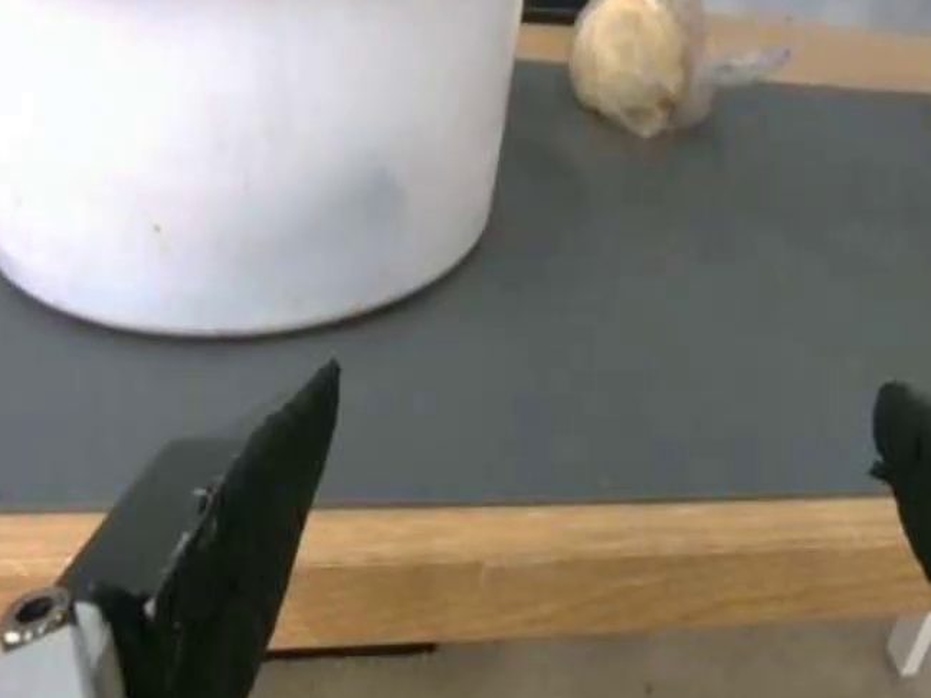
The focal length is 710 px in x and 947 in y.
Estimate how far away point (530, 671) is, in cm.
112.1
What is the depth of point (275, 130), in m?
0.192
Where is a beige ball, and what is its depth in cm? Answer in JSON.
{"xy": [638, 51], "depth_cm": 41.0}
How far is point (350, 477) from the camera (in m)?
0.191
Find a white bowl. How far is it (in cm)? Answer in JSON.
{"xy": [205, 102], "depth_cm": 18.2}
